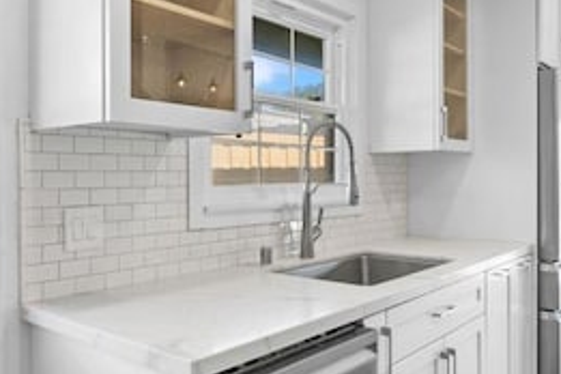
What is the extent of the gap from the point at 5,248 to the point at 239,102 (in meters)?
0.78

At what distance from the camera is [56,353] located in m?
1.48

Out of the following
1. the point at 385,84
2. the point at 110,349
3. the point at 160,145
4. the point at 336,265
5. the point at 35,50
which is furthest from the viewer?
the point at 385,84

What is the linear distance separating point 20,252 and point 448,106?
243cm

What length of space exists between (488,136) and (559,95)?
15.1 inches

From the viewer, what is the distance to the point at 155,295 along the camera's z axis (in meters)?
1.76

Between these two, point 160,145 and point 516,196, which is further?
point 516,196

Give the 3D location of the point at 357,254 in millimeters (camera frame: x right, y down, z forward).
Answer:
(342, 319, 2856)

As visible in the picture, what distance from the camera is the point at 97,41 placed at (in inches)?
55.6

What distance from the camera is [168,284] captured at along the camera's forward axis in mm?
1953

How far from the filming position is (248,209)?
2449mm

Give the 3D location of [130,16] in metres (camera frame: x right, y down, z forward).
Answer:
(-0.38, -0.42, 1.46)

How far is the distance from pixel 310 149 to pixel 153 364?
1663 millimetres

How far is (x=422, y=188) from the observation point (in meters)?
3.69

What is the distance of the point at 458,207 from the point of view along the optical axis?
354 cm

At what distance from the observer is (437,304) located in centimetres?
218

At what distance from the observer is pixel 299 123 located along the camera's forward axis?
288 centimetres

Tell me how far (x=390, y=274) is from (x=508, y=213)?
35.6 inches

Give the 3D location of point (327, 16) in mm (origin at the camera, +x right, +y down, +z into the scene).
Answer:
(212, -833, 3018)

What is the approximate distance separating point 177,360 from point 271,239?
142 centimetres

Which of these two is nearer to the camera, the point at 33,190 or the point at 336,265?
the point at 33,190

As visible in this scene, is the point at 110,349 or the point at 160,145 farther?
the point at 160,145

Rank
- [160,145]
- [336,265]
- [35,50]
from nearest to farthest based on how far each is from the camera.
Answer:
1. [35,50]
2. [160,145]
3. [336,265]
